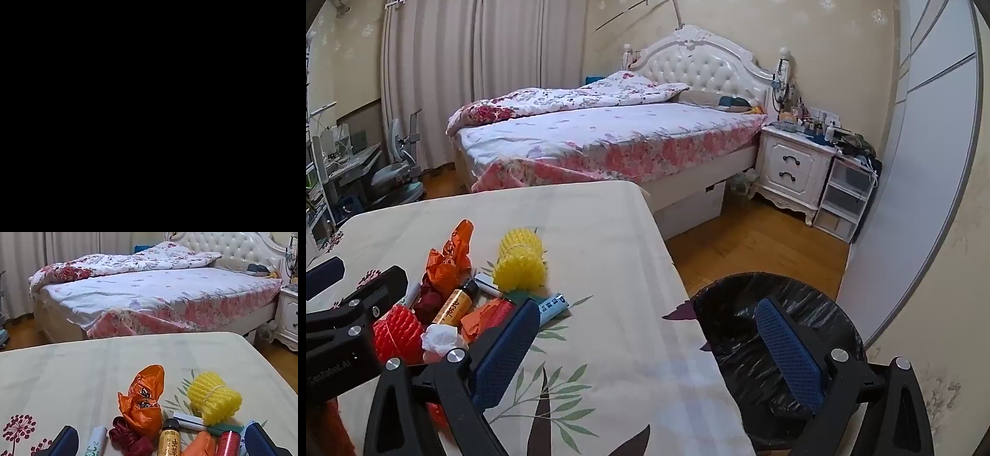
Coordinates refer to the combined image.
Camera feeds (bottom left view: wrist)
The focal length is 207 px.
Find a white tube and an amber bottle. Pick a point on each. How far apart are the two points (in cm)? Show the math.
White tube: at (91, 454), depth ≈ 20.1 cm
Amber bottle: at (168, 451), depth ≈ 19.8 cm
Offset in the image plane ≈ 8.4 cm
Depth offset = 20.1 - 19.8 = 0.3 cm
Total distance = √(offset in the image plane² + depth offset²) = √(8.4² + 0.3²) = 8.4 cm
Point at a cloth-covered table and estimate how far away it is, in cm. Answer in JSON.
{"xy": [24, 380], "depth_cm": 32.2}
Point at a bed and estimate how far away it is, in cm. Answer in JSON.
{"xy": [158, 293], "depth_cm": 82.6}
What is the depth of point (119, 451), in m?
0.221
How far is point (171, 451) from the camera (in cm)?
19.8
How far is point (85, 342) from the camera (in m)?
0.438
